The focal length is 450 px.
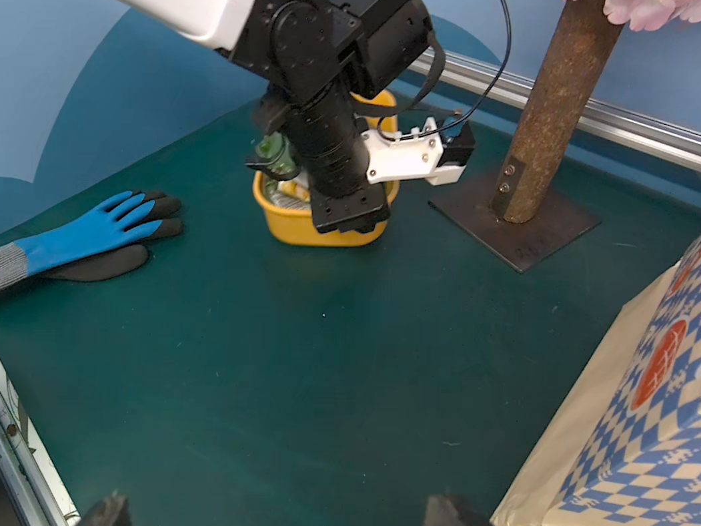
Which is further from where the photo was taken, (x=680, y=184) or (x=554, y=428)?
(x=680, y=184)

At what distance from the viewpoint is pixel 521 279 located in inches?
21.70

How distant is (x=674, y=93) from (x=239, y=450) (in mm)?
615

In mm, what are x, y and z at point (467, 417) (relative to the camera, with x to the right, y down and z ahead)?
(99, 129, 425)

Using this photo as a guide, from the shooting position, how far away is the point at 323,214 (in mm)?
410

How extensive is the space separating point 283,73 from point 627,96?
511 mm

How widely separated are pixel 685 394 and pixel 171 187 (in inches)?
23.72

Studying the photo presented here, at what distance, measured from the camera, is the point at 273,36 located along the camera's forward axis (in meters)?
0.276

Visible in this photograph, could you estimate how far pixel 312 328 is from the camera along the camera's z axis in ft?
1.564

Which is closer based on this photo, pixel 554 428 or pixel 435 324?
pixel 554 428

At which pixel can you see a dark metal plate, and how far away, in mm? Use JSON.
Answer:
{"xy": [524, 227], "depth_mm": 607}

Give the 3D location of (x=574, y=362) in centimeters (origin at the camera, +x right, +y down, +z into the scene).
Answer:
(20.9, 9.1, 47.9)

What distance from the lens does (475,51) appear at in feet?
2.374

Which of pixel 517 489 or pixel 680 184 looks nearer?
pixel 517 489

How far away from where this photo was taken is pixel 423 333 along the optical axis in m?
0.487

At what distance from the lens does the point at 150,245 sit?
1.785 ft

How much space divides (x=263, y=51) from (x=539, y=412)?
368mm

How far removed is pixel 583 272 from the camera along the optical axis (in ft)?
1.852
